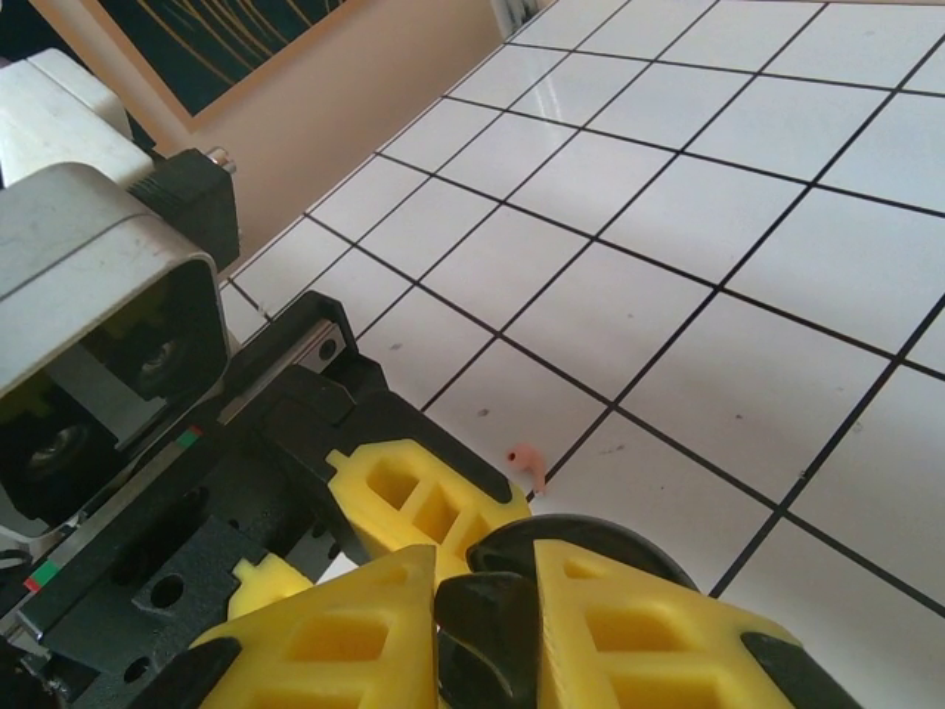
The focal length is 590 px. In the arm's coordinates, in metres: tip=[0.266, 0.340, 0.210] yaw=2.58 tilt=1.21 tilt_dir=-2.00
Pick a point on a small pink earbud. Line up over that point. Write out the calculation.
Small pink earbud: at (523, 457)
Going straight down, the gripper lands at: (485, 576)
Offset right in the image ≈ -0.043 m (as if seen from straight overhead; perspective puts the point's pixel right of the landing spot)
Offset up in the image ≈ 0.143 m
Image right, in the arm's axes = (cos(yaw), sin(yaw)) = (cos(2.58), sin(2.58)) = (-0.846, 0.533)
Image up, in the arm's axes = (-sin(yaw), cos(yaw)) = (-0.533, -0.846)
Move = offset right × image right + offset up × image up = -0.043 × (-0.846, 0.533) + 0.143 × (-0.533, -0.846) = (-0.040, -0.144) m
Goal = tip + move = (0.266, 0.340) + (-0.040, -0.144) = (0.226, 0.196) m
Length of the move = √((-0.040)² + (-0.144)²) = 0.149 m
Lined up already (within 0.02 m)? 0.149 ≥ 0.02, so no
